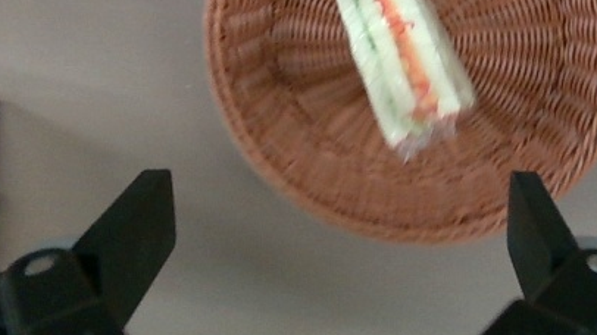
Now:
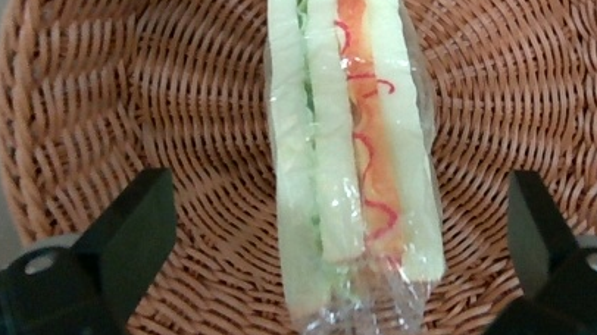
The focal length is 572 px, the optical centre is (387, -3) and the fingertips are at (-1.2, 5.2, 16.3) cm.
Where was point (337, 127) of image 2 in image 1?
[387, 53]
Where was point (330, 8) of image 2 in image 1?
out of view
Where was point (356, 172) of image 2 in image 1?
[404, 72]
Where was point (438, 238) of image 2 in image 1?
[453, 93]
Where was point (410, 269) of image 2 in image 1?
[442, 110]
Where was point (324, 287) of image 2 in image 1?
[402, 129]
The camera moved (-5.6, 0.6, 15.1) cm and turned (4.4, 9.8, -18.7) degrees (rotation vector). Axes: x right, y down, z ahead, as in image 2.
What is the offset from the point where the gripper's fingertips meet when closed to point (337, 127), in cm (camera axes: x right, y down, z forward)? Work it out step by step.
Match in image 1: (387, 53)
Lens distortion: small
With the camera's turn undone = (387, 53) rotated by (-4.4, -9.8, 18.7) degrees = (264, 79)
Disparity in x = 264 - 337 = -73 px
Pixels from centre = 264 - 387 = -123 px
Depth = (focal length * move right - pixels from centre * move ahead) / disparity = (572 * (-5.6) - (-123) * 15.1) / (-73) = (-3203.2 - (-1857.3)) / (-73) = -1345.9 / (-73) = 18.4 cm
Right of the camera = (x - centre x) * depth / focal length = (337 - 387) * 18.4 / 572 = -1.6 cm
Down from the camera = (y - centre y) * depth / focal length = (127 - (-3)) * 18.4 / 572 = 4.2 cm
Offset = (right, down, depth) - fingertips = (-1.6, 4.2, 18.4) - (-1.2, 5.2, 16.3) = (-0.4, -1.0, 2.1) cm
Between the fingers? no
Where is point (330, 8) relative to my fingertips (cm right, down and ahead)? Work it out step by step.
Match in image 1: out of view, so can't triangulate
Estimated depth: about 21.1 cm
Right of the camera = (x - centre x) * depth / focal length = (330 - 387) * 21.1 / 572 = -2.1 cm
Down from the camera = (y - centre y) * depth / focal length = (8 - (-3)) * 21.1 / 572 = 0.4 cm
Offset = (right, down, depth) - fingertips = (-2.1, 0.4, 21.1) - (-1.2, 5.2, 16.3) = (-0.9, -4.8, 4.8) cm
Between the fingers? no
